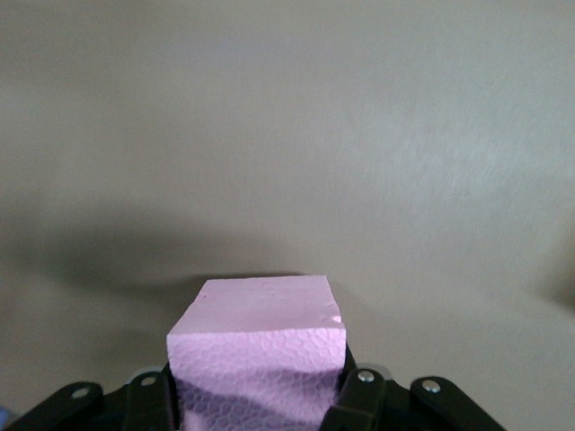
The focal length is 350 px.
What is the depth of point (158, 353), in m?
0.197
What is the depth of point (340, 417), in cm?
8.7
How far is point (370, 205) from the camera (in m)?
0.191
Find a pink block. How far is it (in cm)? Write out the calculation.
Position in the image: (256, 347)
Opposite edges: (168, 353), (344, 353)
Span in the image = 344 - 168 = 176 px
Real span ≈ 5.7 cm
Distance from the camera = focal length * real span / span in the image = 350 * 5.7 / 176 = 11.3 cm
